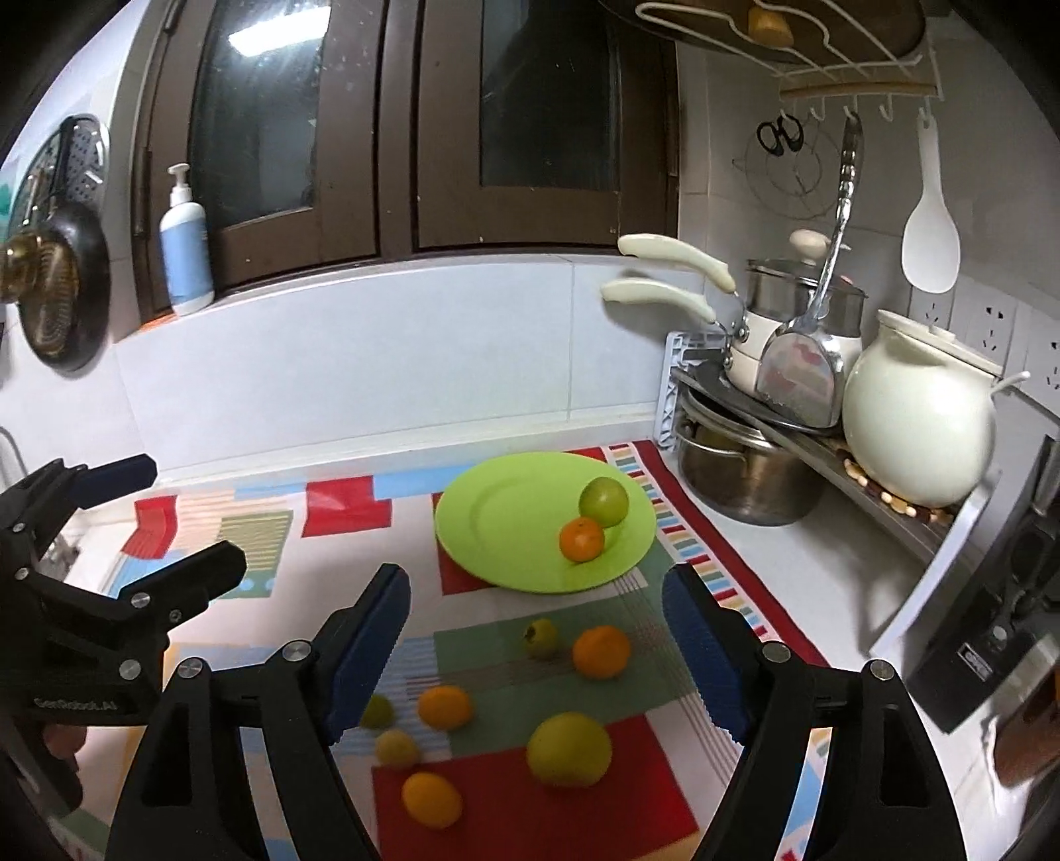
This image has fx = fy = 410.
- width (the orange): 0.042 m
- farther item, the large yellow-green fruit vs the green apple: the green apple
- more distant: the orange or the lime-green plate: the lime-green plate
